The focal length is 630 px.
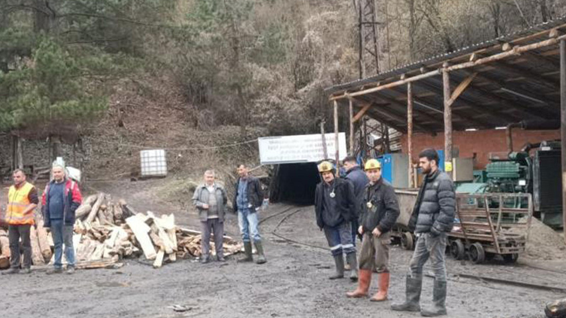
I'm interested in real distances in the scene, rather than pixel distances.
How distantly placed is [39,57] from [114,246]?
10.3m

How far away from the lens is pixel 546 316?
7.54 meters

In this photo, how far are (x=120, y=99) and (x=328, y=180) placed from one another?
2959 centimetres

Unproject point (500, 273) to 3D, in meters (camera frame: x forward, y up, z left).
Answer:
(11.03, -1.97, -3.72)

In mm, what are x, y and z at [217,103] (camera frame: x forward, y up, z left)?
(34770, 3103, 3625)

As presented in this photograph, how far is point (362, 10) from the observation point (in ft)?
93.0

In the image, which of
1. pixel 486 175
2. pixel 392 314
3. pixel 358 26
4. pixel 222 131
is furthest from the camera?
pixel 222 131

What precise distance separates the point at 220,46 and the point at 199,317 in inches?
931

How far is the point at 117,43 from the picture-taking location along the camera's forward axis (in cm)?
2444

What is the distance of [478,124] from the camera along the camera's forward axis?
876 inches

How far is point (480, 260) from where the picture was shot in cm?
1217

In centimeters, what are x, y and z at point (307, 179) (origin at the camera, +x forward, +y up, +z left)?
(3056, -98, -115)

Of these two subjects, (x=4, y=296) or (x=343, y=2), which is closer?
(x=4, y=296)

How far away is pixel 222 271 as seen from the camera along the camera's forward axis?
38.3 feet

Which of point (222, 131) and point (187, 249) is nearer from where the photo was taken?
point (187, 249)

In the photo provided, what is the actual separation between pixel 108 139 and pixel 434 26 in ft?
58.2

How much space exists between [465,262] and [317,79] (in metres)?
19.5

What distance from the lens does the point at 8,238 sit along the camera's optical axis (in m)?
12.5

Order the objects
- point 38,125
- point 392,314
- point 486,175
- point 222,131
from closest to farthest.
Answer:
1. point 392,314
2. point 486,175
3. point 38,125
4. point 222,131

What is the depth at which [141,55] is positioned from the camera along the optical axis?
2476 cm

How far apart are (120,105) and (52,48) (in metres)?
16.0

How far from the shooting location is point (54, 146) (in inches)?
979
